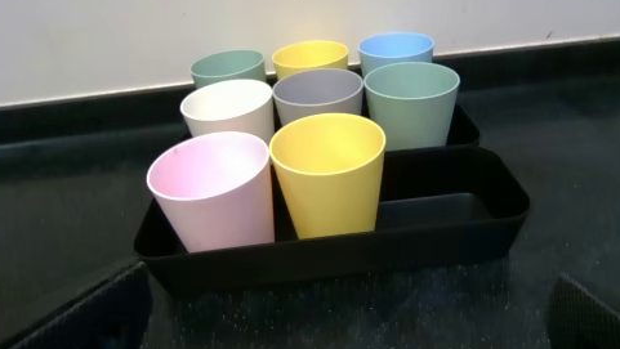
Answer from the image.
Which direction should a lid resting on the grey cup @ (322, 90) be shifted in the image to cover the pink cup @ (208, 177) instead, right or left?
(a) right (b) left
=> b
After the wrist spins the camera half a turn around its viewing axis, where would the grey cup @ (322, 90) be relative to the pink cup @ (208, 177): left or right?
(a) right (b) left
=> b
Which half of the photo would you search to find the part of the black tray @ (454, 206), left or right?
(a) right (b) left
=> a
